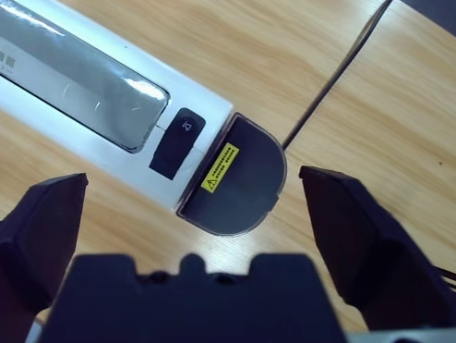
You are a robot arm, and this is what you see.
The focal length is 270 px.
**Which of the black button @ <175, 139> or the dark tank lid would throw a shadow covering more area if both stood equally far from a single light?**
the dark tank lid

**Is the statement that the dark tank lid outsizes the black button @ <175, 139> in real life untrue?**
no

